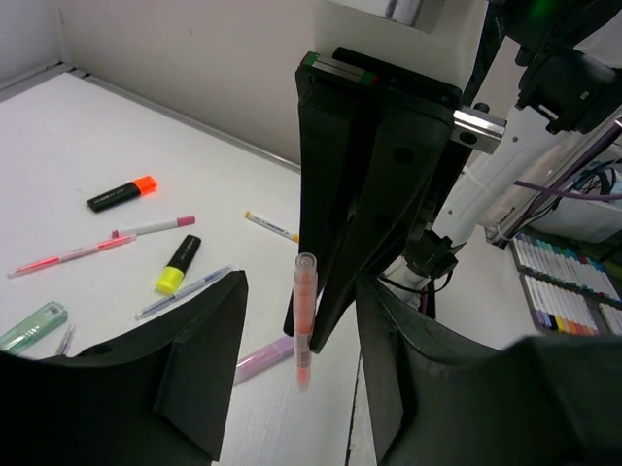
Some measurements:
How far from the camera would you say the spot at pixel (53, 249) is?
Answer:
Looks like 49.7 centimeters.
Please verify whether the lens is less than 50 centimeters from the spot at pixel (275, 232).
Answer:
no
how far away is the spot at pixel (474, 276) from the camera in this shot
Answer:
About 76.7 centimeters.
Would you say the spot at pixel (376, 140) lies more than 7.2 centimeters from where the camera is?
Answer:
yes
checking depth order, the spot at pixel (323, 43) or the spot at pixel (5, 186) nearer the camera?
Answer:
Going with the spot at pixel (323, 43).
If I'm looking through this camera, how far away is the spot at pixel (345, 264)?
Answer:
Roughly 16.8 centimeters from the viewpoint.
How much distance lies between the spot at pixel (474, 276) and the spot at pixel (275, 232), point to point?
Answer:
Somewhere around 41.4 centimeters.
